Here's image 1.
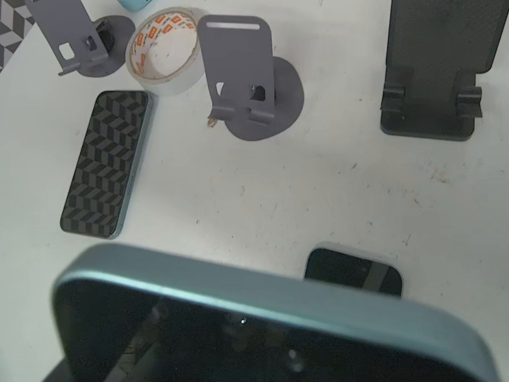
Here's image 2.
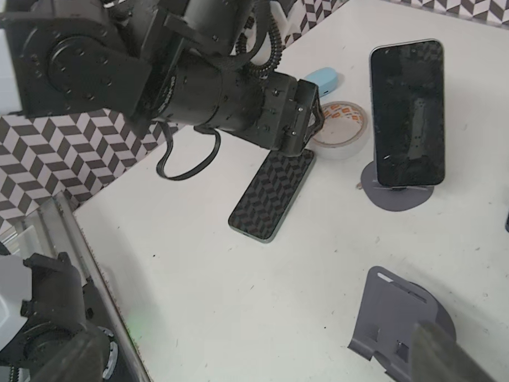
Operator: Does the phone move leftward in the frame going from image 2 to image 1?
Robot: yes
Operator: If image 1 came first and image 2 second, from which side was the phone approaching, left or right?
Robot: left
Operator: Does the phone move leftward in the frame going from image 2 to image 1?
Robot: yes
